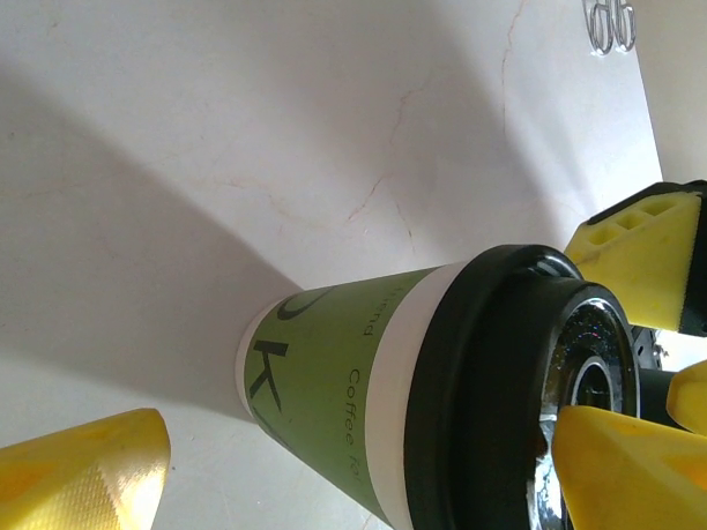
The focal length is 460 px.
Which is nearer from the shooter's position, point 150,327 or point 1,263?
point 1,263

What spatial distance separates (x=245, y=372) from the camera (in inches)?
6.84

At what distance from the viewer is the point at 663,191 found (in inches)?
7.16

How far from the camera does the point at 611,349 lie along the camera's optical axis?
0.390 ft

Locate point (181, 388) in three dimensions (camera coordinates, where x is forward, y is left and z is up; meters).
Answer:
(0.173, 0.066, -0.047)

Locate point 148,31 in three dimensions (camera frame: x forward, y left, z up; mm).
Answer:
(171, 78, 89)

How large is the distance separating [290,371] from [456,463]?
0.07 m

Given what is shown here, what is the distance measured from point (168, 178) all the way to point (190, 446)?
0.338ft

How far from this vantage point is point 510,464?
8.6 centimetres

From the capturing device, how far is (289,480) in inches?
7.88

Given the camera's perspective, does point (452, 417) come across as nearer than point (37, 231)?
Yes

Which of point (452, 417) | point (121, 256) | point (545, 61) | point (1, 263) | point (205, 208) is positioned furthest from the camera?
point (545, 61)

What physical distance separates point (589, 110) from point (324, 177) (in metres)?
0.33

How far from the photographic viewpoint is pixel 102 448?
7.4cm

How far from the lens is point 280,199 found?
20.4 centimetres

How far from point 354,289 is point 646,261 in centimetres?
11.5

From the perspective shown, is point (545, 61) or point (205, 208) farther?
point (545, 61)

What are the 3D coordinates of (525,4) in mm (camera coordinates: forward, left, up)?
(355, -136, 207)

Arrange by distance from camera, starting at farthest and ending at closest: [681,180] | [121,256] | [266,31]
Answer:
[681,180]
[266,31]
[121,256]

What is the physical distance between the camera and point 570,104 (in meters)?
0.40

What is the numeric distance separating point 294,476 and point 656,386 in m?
0.33

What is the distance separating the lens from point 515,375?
0.09 m

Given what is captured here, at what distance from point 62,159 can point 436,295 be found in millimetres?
132
